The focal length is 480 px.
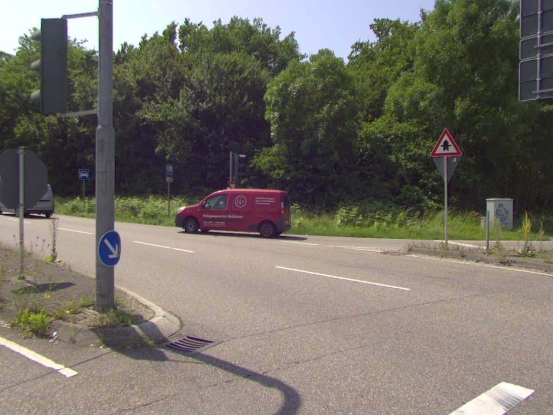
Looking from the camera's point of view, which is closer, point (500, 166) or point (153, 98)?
point (500, 166)

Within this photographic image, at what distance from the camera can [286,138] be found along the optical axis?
27.0 m

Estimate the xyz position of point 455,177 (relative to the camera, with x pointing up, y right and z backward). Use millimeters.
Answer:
(1575, 9750, -27001)

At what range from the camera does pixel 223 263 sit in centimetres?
1001

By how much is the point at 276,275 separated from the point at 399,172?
1865 centimetres

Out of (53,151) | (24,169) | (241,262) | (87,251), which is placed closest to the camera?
(24,169)

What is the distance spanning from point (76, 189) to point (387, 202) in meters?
23.1

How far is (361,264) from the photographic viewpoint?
10.7 m

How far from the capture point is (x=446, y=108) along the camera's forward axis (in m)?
28.3

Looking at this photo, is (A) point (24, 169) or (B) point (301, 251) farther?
(B) point (301, 251)

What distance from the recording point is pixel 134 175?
3196cm

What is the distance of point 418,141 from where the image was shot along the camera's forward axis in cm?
2778

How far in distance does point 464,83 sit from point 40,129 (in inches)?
1150

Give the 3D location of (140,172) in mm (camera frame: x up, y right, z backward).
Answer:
(2281, -9207, -31648)

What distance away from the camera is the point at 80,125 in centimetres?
3255

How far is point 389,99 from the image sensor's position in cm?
3136

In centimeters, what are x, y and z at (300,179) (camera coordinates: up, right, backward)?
(145, 130, -2622)

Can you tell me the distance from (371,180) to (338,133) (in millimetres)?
3199

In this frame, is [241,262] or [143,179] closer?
[241,262]

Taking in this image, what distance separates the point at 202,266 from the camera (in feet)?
31.9

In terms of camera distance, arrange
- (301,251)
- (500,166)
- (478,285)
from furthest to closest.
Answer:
(500,166)
(301,251)
(478,285)

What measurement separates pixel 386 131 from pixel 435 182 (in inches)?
180

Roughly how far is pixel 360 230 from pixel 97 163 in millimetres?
20222
